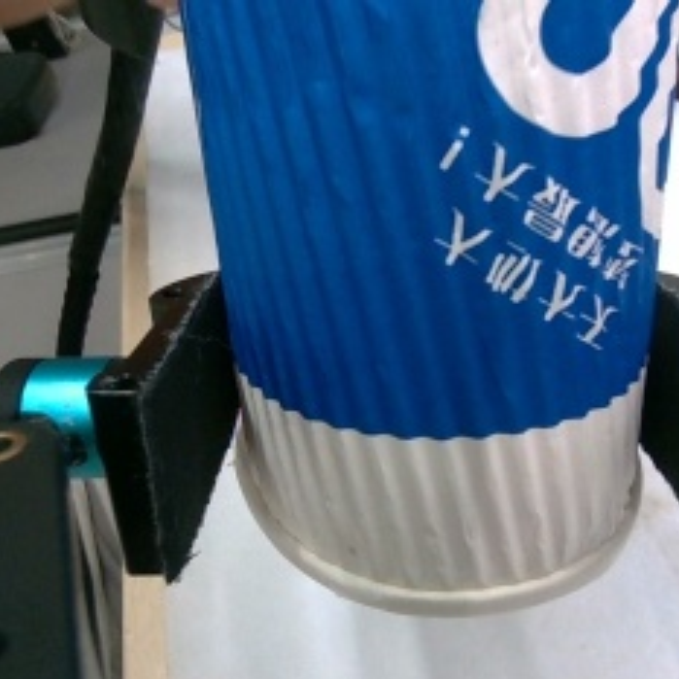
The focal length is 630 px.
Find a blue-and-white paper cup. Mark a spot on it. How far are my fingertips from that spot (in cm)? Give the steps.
Where the fingertips would meet: pixel (428, 397), depth ≈ 11.2 cm
Blue-and-white paper cup: pixel (435, 132), depth ≈ 6.5 cm
Ahead = object depth - fingertip depth = 6.5 - 11.2 = -4.7 cm
Right of the fingertips ≈ -0.3 cm
Down from the fingertips ≈ -3.1 cm
Straight-line distance = √(ahead² + right² + down²) = √((-4.7)² + (-0.3)² + (-3.1)²) = 5.6 cm
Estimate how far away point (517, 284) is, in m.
0.07
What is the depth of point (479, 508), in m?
0.08
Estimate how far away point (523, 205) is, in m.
0.07
